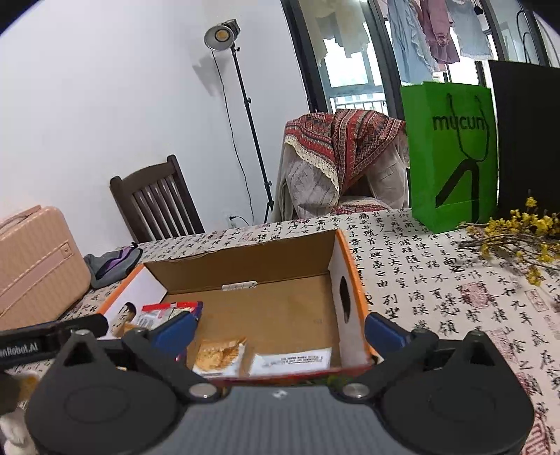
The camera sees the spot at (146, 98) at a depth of 91.4 cm.
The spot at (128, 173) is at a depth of 85.1 cm.
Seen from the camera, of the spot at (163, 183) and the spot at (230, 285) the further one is the spot at (163, 183).
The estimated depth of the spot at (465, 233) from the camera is 38.6 cm.
